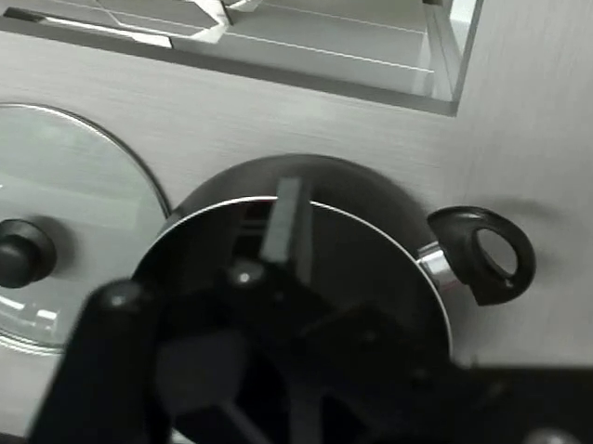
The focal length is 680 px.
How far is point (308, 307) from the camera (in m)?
0.11
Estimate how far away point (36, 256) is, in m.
0.56
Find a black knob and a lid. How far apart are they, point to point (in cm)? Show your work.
Black knob: pixel (19, 247), depth ≈ 55.5 cm
Lid: pixel (32, 203), depth ≈ 59.1 cm
Gap in the image plane ≈ 3.2 cm
Depth gap = 59.1 − 55.5 = 3.6 cm
Total distance = √(gap in the image plane² + depth gap²) = √(3.2² + 3.6²) = 4.8 cm
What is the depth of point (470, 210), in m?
0.48
